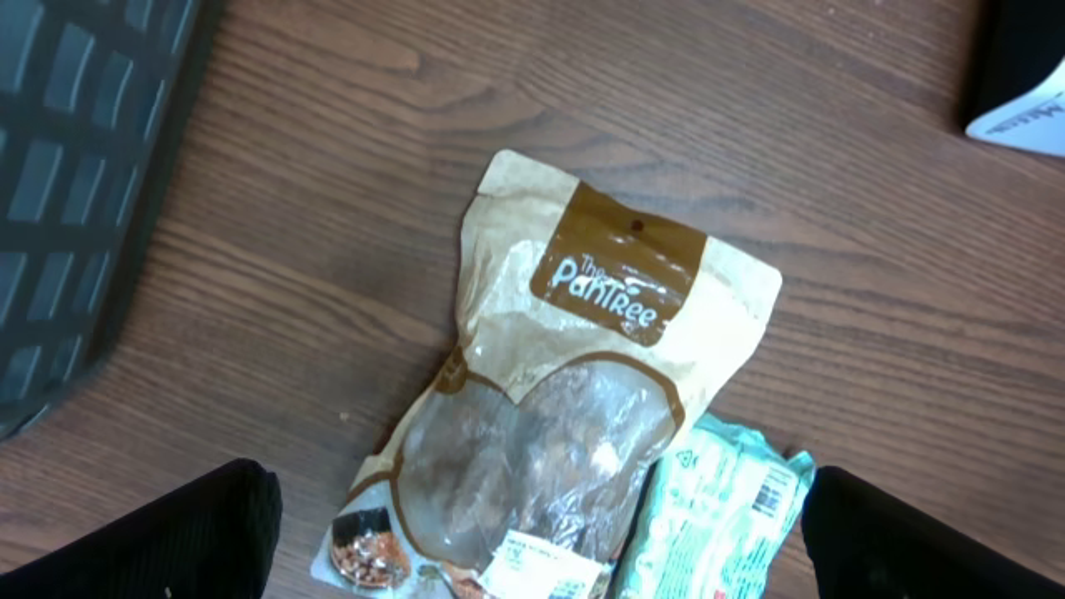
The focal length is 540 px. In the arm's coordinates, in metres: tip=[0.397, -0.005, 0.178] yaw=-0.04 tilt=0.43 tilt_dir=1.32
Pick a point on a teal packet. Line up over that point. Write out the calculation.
Teal packet: at (726, 493)
Spot straight below the gripper: (500, 364)
Offset right in the image ≈ 0.114 m
Offset up in the image ≈ -0.068 m
Image right, in the arm's axes = (cos(yaw), sin(yaw)) = (cos(-0.04), sin(-0.04)) = (0.999, -0.040)
Image up, in the arm's axes = (-sin(yaw), cos(yaw)) = (0.040, 0.999)
Move = offset right × image right + offset up × image up = 0.114 × (0.999, -0.040) + (-0.068) × (0.040, 0.999) = (0.111, -0.072) m
Goal = tip + move = (0.397, -0.005) + (0.111, -0.072) = (0.508, -0.077) m
Length of the move = √(0.111² + (-0.072)²) = 0.132 m
Already lined up (within 0.02 m)? 0.132 ≥ 0.02, so no
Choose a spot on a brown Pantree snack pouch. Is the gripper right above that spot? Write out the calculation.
Brown Pantree snack pouch: at (611, 310)
Spot straight below the gripper: (500, 364)
Offset right in the image ≈ 0.051 m
Offset up in the image ≈ 0.024 m
Image right, in the arm's axes = (cos(yaw), sin(yaw)) = (cos(-0.04), sin(-0.04)) = (0.999, -0.040)
Image up, in the arm's axes = (-sin(yaw), cos(yaw)) = (0.040, 0.999)
Move = offset right × image right + offset up × image up = 0.051 × (0.999, -0.040) + 0.024 × (0.040, 0.999) = (0.052, 0.022) m
Goal = tip + move = (0.397, -0.005) + (0.052, 0.022) = (0.449, 0.017) m
Length of the move = √(0.052² + 0.022²) = 0.056 m
Lined up (within 0.02 m)? 0.056 ≥ 0.02, so no
